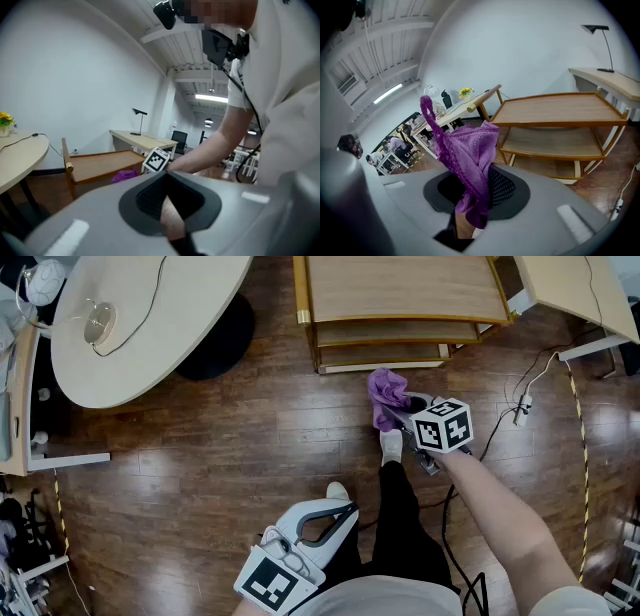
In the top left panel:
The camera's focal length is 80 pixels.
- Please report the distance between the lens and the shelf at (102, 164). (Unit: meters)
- Around 0.480 m.
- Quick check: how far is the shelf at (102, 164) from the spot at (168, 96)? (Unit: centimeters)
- Close to 224.9 cm.
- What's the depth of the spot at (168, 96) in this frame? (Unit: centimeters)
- Depth: 232.0 cm.
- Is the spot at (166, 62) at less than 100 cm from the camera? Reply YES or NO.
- NO
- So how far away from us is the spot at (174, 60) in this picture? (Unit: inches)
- That's 76.4 in.
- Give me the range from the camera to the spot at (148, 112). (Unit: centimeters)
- Estimated at 211.3 cm.
